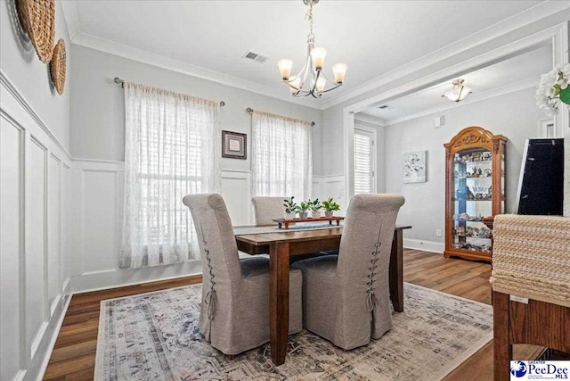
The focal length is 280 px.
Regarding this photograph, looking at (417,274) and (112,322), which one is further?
(417,274)

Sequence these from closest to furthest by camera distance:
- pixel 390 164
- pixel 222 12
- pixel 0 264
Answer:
pixel 0 264
pixel 222 12
pixel 390 164

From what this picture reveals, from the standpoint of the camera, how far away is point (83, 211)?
2.83 meters

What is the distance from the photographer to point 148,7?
7.93 feet

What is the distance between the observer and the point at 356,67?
11.5 feet

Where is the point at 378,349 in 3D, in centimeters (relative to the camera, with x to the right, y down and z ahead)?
(59, 99, 174)

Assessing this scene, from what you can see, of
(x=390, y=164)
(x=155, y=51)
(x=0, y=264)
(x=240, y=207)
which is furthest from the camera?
(x=390, y=164)

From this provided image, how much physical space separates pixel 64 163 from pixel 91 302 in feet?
4.16

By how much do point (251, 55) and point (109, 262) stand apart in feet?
9.11

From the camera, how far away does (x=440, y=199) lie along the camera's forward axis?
485 centimetres

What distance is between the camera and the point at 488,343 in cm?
181

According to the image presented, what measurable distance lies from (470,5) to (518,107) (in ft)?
7.94

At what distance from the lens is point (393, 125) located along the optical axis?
18.7 feet

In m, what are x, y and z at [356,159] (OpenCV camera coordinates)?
(1.41, -0.61, 5.49)

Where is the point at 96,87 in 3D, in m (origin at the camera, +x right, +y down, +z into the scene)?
(-1.99, -1.08, 2.95)

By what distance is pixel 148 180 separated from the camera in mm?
3131

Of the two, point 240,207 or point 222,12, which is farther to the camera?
point 240,207

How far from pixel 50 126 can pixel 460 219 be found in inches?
202

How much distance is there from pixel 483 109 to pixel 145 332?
5265 millimetres

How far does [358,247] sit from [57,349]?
6.52 ft

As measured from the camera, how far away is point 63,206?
2377mm

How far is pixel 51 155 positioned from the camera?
187 cm

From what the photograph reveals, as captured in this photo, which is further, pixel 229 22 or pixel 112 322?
pixel 229 22
